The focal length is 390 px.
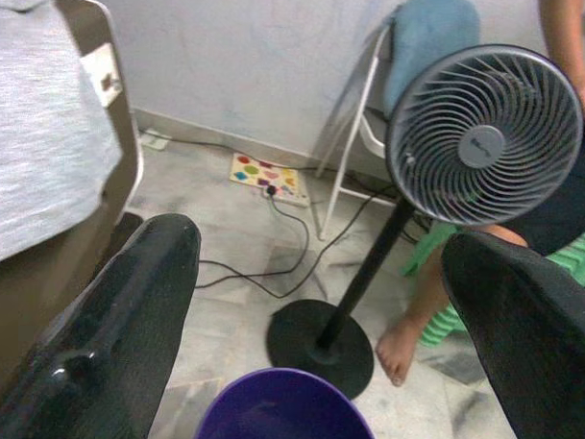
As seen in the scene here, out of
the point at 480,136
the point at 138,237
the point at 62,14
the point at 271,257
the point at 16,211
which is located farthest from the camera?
the point at 271,257

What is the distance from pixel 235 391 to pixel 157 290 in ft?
1.89

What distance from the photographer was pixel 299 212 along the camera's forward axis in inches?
55.82

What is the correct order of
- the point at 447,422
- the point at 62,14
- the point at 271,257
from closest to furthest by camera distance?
1. the point at 62,14
2. the point at 447,422
3. the point at 271,257

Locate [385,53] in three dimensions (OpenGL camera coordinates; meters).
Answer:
(0.306, 0.543, -1.272)

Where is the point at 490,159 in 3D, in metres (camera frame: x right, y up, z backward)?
(0.278, 0.083, -0.543)

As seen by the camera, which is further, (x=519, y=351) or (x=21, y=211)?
(x=21, y=211)

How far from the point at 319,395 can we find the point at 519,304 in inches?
24.52

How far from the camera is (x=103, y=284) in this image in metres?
0.07

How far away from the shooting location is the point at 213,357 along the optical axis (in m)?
0.92

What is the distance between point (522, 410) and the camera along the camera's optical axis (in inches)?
2.83

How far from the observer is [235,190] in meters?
1.40

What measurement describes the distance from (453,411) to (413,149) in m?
0.78

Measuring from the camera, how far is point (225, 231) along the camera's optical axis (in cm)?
123.4

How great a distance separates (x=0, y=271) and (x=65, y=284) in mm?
75

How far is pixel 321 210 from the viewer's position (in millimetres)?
1464

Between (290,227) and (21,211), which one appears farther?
(290,227)

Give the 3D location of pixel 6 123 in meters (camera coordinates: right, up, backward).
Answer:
(-0.153, 0.051, -0.212)

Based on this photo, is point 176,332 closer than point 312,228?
Yes

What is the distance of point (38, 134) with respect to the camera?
227 millimetres

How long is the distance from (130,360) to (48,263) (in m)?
0.27

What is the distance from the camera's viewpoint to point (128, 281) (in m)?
0.07

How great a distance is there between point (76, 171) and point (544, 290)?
26.0 centimetres
